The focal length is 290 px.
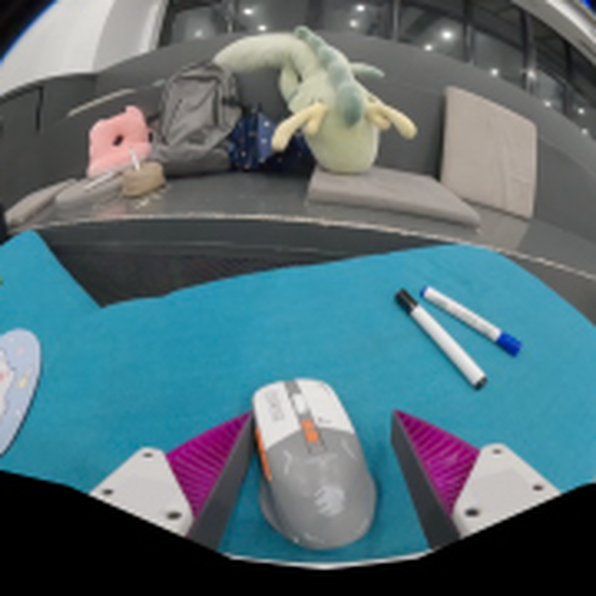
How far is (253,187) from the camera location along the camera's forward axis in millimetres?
764

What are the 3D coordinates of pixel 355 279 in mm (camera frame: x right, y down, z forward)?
(76, -24, 376)

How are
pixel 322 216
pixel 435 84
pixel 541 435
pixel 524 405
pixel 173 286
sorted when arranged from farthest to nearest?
pixel 435 84
pixel 173 286
pixel 322 216
pixel 524 405
pixel 541 435

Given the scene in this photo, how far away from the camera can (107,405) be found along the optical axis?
189 mm

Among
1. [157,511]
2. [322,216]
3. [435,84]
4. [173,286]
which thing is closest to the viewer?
[157,511]

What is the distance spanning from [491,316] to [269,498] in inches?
13.53

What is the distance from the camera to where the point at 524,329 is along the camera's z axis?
299 millimetres

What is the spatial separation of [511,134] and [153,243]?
131.3cm

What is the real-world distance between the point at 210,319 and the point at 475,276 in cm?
40.2

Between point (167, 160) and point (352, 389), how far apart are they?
0.925 meters

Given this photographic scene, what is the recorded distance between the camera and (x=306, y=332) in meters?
0.282

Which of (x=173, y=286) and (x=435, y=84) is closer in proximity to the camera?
(x=173, y=286)

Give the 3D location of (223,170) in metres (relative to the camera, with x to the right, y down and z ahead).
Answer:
(-0.272, -0.452, 0.938)

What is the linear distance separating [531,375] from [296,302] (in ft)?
0.932

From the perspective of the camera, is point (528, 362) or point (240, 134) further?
point (240, 134)

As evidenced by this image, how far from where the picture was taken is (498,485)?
0.063m

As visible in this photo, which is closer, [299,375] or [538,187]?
[299,375]

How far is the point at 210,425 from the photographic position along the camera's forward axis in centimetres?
19.0

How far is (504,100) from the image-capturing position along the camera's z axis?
1.098 metres

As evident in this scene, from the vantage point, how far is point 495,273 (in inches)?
16.92

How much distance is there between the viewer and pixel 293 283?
0.361m

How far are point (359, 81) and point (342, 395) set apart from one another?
3.558 ft

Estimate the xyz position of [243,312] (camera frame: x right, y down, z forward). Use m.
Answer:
(-0.058, 0.015, 0.305)
